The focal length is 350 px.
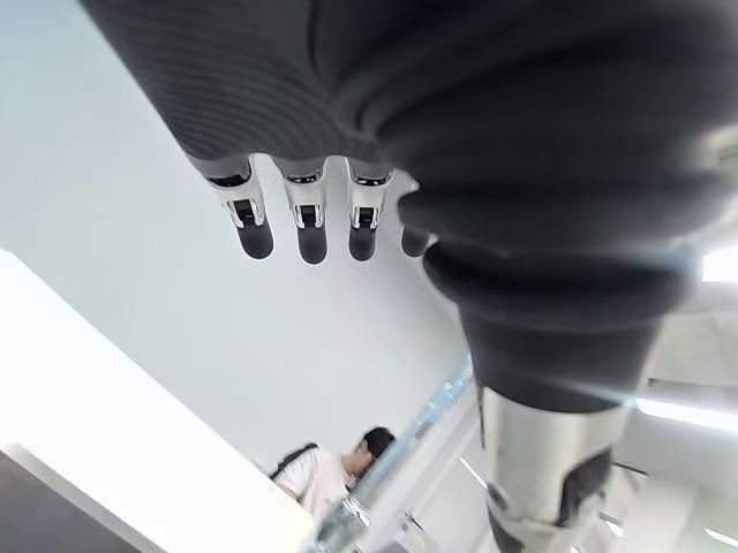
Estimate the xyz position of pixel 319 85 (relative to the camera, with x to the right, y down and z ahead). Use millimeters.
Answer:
(-11, -37, 64)

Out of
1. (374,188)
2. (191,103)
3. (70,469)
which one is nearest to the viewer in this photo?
(191,103)

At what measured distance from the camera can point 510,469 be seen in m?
0.087

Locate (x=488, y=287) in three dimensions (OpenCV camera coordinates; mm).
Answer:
(20, 0, 62)

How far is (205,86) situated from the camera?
0.218ft

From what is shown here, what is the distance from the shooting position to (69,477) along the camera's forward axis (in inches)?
9.96

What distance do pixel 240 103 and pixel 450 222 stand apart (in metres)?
0.048

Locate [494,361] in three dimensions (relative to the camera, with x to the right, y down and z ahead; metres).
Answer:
(0.024, 0.016, 0.072)

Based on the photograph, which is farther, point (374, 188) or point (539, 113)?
point (374, 188)

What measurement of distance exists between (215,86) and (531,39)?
55mm

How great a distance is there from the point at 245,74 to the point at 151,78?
0.022 meters

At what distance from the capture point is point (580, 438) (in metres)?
0.075

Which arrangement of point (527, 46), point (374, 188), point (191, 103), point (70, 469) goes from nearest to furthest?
point (527, 46) → point (191, 103) → point (374, 188) → point (70, 469)

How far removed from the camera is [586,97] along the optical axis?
0.045 m

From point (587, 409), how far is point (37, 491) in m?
0.307

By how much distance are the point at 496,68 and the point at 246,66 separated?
44mm

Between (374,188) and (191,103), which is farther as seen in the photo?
(374,188)

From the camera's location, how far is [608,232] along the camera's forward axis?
53 mm

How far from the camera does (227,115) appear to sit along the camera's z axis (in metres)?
0.073

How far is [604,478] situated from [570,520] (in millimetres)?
14

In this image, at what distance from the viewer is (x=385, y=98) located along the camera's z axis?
0.181 feet

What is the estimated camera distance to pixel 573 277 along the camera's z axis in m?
0.056
